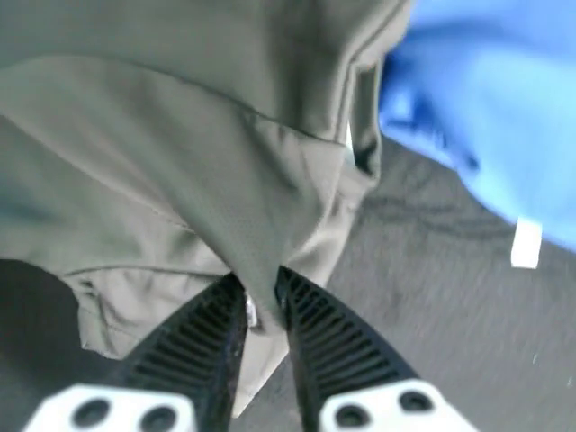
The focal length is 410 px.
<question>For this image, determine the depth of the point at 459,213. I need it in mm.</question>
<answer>About 212 millimetres</answer>
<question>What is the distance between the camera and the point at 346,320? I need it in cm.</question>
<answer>About 10.2 centimetres</answer>
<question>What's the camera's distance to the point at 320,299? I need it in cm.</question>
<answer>About 11.2 centimetres</answer>
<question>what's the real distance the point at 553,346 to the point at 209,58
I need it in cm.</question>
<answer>About 25.1 centimetres</answer>
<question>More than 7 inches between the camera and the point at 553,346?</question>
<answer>Yes</answer>
